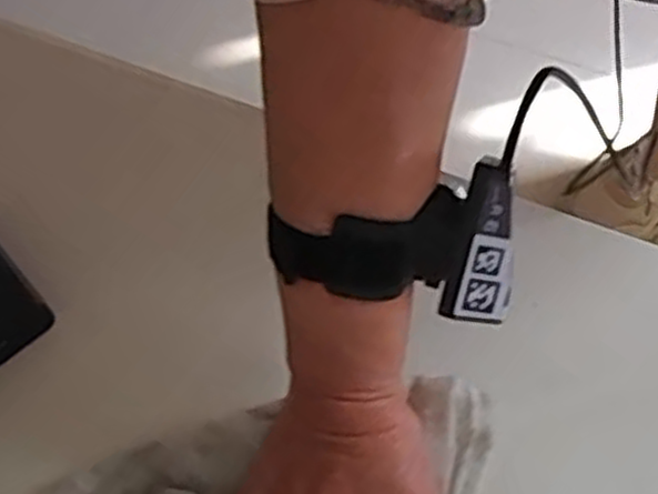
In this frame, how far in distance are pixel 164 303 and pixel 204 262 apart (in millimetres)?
32

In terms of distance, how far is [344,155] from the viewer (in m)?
0.316

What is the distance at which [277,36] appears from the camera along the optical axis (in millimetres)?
312

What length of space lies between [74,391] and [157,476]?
7.6 cm

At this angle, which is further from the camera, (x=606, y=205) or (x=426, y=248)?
(x=606, y=205)

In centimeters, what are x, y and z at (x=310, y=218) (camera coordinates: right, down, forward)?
(-0.6, -1.1, 33.3)

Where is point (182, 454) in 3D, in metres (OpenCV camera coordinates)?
(-0.070, 0.104, 0.431)

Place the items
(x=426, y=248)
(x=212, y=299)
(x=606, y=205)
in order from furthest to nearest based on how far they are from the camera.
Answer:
1. (x=606, y=205)
2. (x=212, y=299)
3. (x=426, y=248)

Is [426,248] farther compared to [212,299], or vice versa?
[212,299]

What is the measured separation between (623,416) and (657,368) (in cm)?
3.5

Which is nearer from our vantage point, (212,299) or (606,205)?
(212,299)

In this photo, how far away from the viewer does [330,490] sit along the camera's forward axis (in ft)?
1.216

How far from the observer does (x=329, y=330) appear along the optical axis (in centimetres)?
35.4

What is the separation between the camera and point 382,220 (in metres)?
0.330

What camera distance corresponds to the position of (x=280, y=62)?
1.047 ft

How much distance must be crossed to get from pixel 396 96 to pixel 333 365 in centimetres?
12.3

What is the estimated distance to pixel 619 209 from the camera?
84.6 cm

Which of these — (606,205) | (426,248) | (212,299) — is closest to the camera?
(426,248)

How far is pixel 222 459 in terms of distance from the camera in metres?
0.426

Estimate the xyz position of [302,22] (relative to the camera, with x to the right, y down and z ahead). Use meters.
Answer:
(-0.008, -0.079, 0.300)

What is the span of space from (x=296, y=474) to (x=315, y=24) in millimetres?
196

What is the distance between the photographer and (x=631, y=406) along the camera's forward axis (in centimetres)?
42.4

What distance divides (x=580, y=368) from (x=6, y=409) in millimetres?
309
